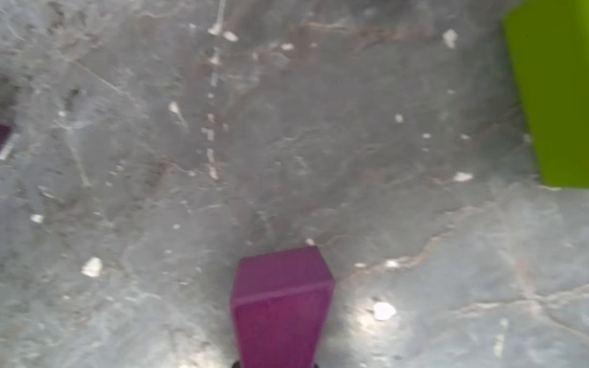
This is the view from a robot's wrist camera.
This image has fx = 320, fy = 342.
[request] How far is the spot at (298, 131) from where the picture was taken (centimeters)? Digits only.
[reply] 12
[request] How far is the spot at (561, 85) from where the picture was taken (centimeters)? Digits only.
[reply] 10
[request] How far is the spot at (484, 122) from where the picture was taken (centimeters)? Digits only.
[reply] 12
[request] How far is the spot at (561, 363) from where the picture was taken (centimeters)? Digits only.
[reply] 12
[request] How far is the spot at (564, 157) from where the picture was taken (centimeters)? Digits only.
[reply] 11
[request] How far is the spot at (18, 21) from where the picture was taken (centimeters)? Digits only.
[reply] 11
